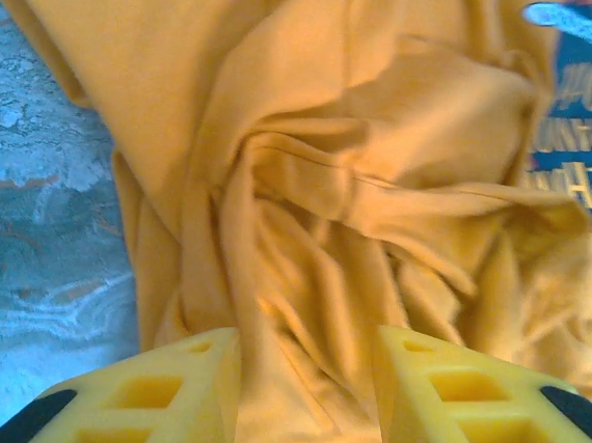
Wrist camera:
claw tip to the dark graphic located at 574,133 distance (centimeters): 25.7
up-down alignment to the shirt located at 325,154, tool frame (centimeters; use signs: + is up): +2.9
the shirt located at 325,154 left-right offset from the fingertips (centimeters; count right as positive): +0.6
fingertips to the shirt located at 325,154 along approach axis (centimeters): 5.0
